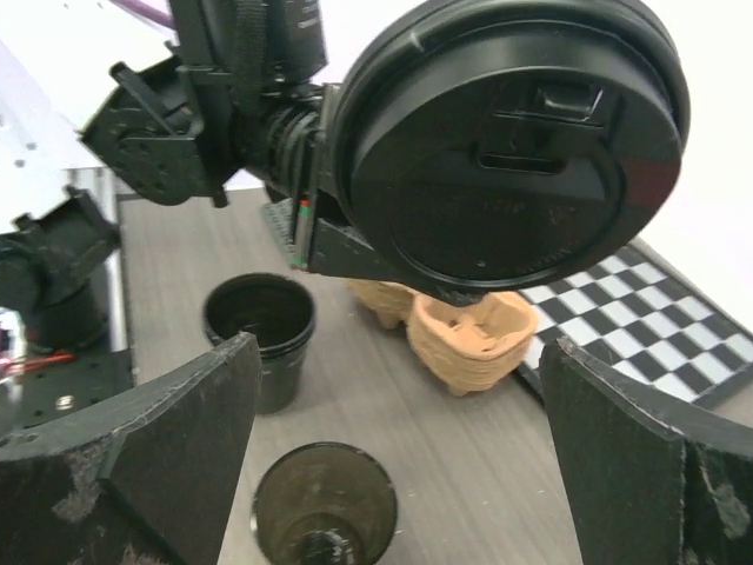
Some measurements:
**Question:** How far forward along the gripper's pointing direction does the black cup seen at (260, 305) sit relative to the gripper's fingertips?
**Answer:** Roughly 194 mm

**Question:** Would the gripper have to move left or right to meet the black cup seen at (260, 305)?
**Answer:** Left

